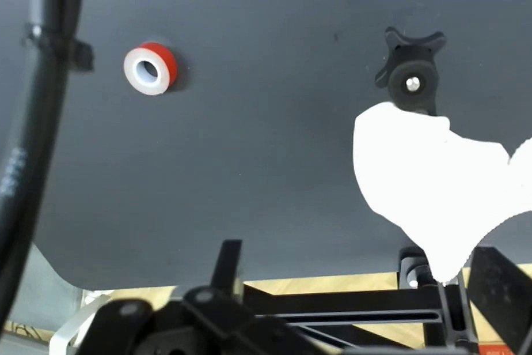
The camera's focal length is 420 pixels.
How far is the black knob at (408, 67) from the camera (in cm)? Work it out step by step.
True size: about 4.0 cm
Endpoints: (403, 109), (413, 38)
Apparent size = sqrt((413 - 403)^2 + (109 - 38)^2) = 72 px
Depth = focal length * true size / apparent size = 420 * 4.0 / 72 = 23.3 cm
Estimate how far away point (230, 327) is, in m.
0.097
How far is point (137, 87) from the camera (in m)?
0.483
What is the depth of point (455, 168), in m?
0.235
